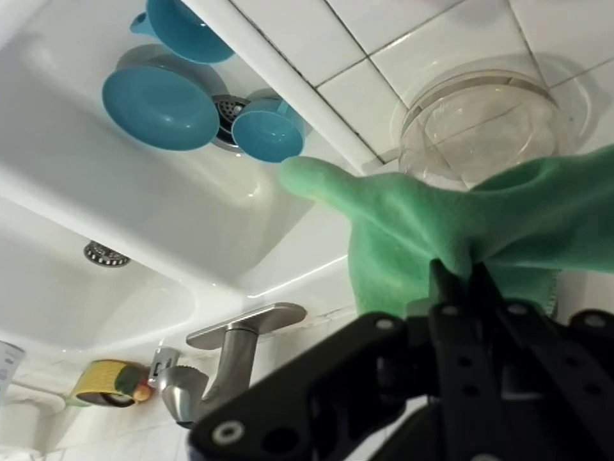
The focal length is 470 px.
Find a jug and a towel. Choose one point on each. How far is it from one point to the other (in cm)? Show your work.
Jug: pixel (485, 121), depth ≈ 43.5 cm
Towel: pixel (526, 210), depth ≈ 15.6 cm
Gap across the image ≈ 10.9 cm
Depth gap = 43.5 − 15.6 = 27.9 cm
Straight-line distance = √(gap across the image² + depth gap²) = √(10.9² + 27.9²) = 30.0 cm
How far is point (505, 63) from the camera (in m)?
0.387
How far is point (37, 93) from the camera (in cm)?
60.5
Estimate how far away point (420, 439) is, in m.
0.085
